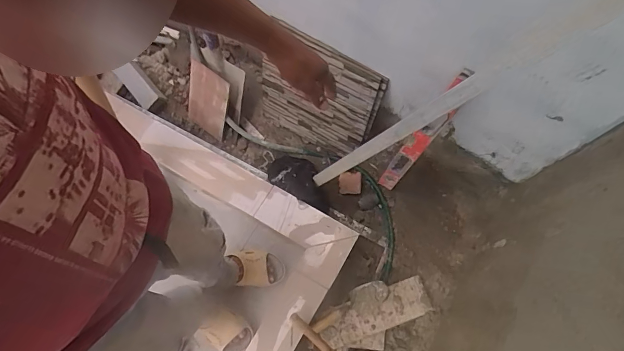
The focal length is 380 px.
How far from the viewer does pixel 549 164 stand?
0.945 meters

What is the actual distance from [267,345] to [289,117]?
2.386ft

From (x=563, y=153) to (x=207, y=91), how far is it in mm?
1083

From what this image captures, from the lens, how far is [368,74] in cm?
102.2

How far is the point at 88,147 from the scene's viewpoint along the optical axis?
301mm

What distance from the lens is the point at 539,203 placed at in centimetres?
88.0

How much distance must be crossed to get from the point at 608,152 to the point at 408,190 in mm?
656

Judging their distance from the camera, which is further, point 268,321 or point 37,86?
point 268,321

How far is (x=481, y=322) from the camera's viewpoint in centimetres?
84.6

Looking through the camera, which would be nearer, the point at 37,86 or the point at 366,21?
the point at 37,86

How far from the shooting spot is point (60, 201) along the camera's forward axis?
0.281m

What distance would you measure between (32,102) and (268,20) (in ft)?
1.089

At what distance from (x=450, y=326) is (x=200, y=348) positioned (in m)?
0.742

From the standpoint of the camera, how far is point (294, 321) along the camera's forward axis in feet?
3.405

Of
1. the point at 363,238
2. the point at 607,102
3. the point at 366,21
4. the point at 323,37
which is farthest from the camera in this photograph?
the point at 363,238

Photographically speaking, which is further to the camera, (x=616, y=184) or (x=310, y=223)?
(x=310, y=223)

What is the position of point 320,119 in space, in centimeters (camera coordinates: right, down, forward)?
(3.2, -18.4, 124.8)

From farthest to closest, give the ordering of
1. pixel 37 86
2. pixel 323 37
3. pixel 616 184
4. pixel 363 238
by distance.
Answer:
pixel 363 238, pixel 323 37, pixel 616 184, pixel 37 86

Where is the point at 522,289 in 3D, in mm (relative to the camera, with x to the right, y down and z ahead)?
(449, 244, 756)

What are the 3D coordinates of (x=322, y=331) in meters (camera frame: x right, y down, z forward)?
(0.038, 0.485, 1.160)

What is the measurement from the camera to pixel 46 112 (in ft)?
0.803

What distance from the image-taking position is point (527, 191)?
104.7 cm

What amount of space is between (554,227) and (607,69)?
325 mm
